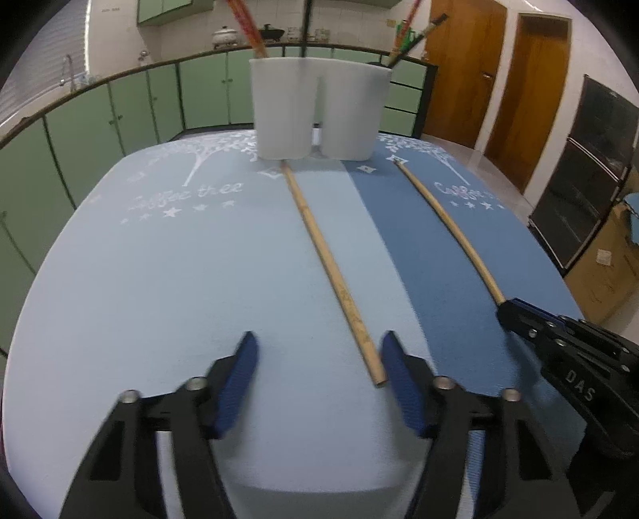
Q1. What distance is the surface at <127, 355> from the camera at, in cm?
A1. 10.5cm.

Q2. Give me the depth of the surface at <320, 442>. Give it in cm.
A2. Looks like 9.3cm.

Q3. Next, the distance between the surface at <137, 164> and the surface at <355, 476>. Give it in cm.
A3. roughly 42.4cm

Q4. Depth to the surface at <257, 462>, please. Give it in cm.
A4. Maybe 8.4cm.

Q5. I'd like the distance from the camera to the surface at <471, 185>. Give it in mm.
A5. Depth: 278mm.

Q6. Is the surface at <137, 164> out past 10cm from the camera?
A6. Yes

